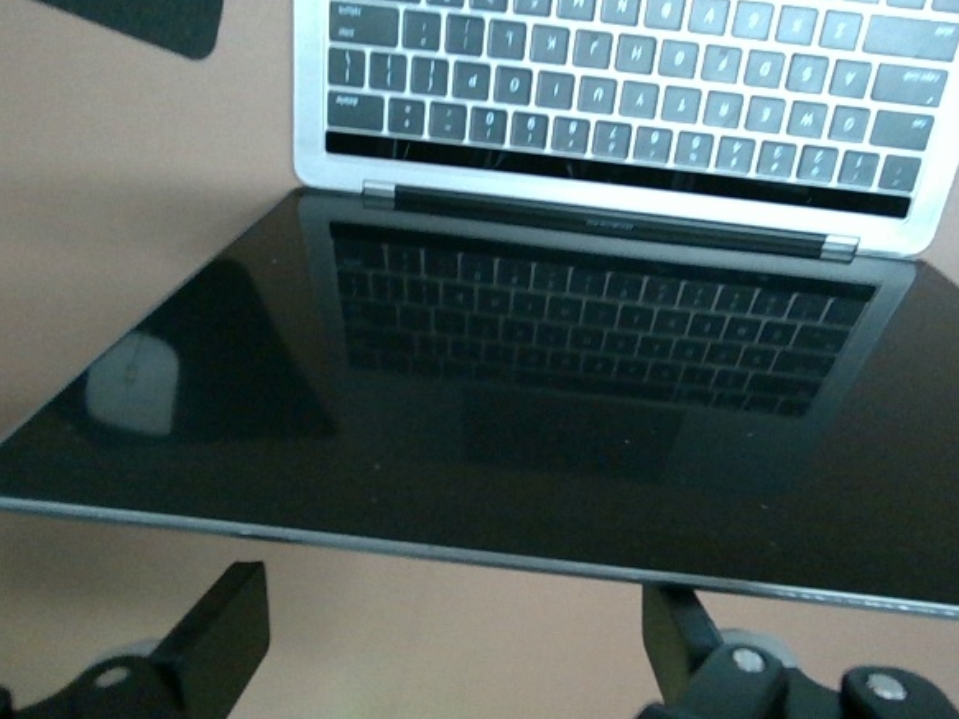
Query: Along the gripper's forward direction, how far do the fingertips have left to the laptop at (x=759, y=84)? Tell me briefly.
Result: Looks like 12.9 cm.
Query: Left/right offset of the laptop at (x=759, y=84) with respect to the end effector? Tell me briefly.
Result: About 12.4 cm right, I think.
